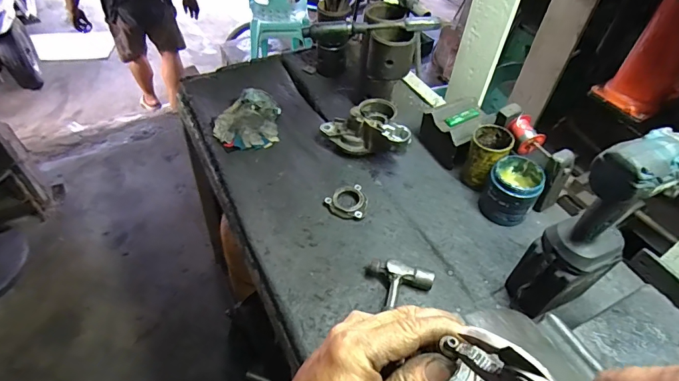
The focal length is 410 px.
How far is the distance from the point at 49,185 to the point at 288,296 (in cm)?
165.9

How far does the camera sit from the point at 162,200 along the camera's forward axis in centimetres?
184.9

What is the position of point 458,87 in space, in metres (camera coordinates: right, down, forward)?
(0.329, -0.287, 1.134)

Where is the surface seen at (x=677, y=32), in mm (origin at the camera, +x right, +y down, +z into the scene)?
(627, -294, 758)

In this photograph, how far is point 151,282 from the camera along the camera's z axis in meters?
1.644

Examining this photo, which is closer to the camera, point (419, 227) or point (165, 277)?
point (419, 227)

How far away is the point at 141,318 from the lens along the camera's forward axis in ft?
4.761

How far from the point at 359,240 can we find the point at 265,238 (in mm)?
173

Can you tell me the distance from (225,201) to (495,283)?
52.9cm

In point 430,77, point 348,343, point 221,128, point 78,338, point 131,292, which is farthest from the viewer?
point 430,77

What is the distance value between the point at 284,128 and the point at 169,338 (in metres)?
0.870

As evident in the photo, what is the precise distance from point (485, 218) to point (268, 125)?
520mm

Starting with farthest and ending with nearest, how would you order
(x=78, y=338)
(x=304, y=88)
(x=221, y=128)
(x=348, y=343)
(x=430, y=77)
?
(x=430, y=77) > (x=78, y=338) > (x=304, y=88) > (x=221, y=128) > (x=348, y=343)

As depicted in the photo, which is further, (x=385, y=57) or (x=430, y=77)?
(x=430, y=77)

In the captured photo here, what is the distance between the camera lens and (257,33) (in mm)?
2706

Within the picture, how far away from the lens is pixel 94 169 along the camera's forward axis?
196.0 cm

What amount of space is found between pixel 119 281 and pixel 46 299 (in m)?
0.238

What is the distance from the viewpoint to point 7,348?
135.4 cm

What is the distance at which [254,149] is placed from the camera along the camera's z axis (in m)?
0.906

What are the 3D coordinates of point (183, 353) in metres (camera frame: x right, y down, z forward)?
(-0.518, 0.542, 1.357)

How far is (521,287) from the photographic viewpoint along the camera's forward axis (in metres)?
0.625

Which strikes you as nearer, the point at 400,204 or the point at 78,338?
the point at 400,204

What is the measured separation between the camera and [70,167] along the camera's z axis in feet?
6.425
